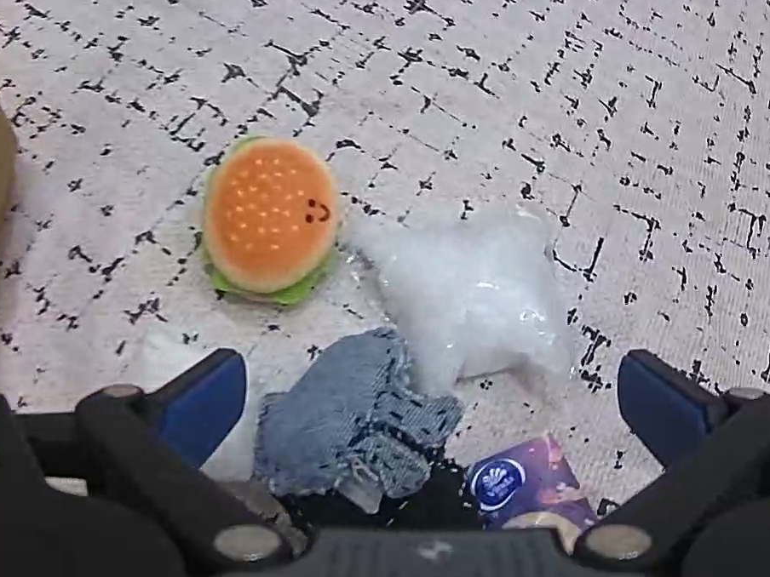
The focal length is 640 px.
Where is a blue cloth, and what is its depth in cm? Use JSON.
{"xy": [353, 419], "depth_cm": 17.6}
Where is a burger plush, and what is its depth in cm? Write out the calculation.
Location: (272, 204)
Endpoints: (204, 202), (337, 234)
Apparent span = sqrt((337 - 204)^2 + (234 - 202)^2) = 137 px
Actual span: about 4.9 cm
Distance from the camera = focal length * actual span / apparent span = 640 * 4.9 / 137 = 22.9 cm
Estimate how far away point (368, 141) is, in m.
0.277
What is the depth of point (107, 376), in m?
0.198
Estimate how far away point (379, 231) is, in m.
0.253
